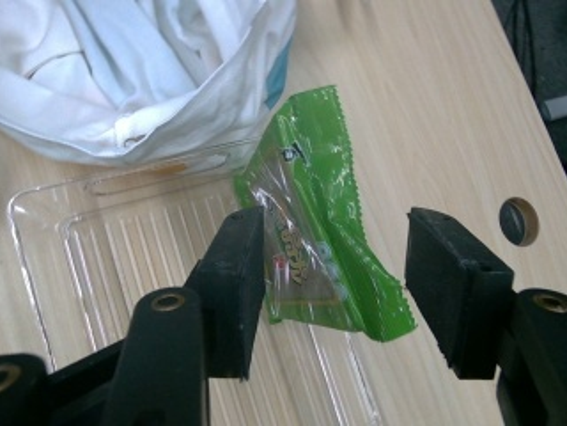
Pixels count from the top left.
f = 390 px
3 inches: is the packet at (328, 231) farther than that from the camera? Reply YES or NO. YES.
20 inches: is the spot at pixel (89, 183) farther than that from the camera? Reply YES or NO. NO.
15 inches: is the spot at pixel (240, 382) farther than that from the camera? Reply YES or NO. NO.
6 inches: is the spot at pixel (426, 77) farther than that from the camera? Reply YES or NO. YES.
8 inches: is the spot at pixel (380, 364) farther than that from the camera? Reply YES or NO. YES.
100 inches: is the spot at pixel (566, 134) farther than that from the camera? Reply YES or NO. NO.
